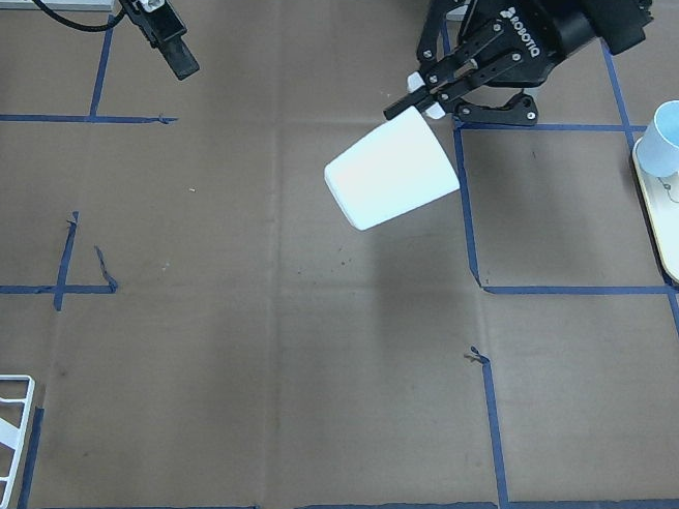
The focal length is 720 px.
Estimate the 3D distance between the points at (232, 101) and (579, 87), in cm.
49.3
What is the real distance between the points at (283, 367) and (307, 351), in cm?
3.4
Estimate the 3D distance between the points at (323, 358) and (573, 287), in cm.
31.7
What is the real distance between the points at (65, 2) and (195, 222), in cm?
40.9
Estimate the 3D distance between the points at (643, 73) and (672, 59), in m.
0.056
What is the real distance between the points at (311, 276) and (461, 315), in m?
0.183
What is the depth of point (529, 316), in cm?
85.2
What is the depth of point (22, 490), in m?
0.732
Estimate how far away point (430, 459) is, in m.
0.768
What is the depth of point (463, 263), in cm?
88.2
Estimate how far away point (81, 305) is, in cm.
83.3
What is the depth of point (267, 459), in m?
0.759
